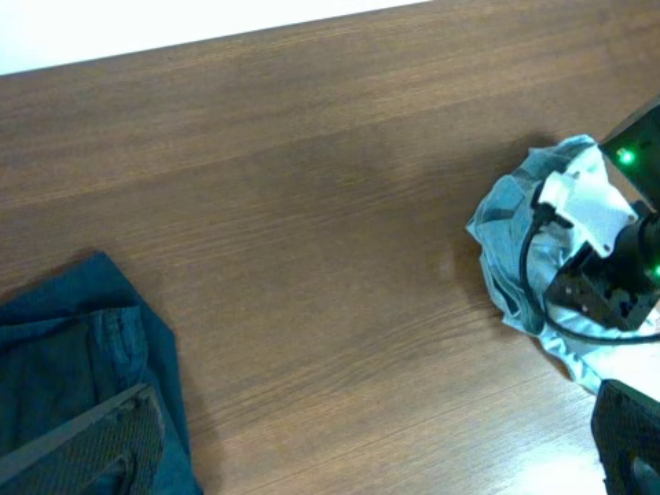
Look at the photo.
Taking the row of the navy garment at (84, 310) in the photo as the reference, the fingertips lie below it.
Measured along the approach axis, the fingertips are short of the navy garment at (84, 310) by 0.278 metres.
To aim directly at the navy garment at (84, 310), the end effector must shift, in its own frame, down.
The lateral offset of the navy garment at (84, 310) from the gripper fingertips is 0.280 metres left.
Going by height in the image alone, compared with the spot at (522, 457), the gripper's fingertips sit higher.
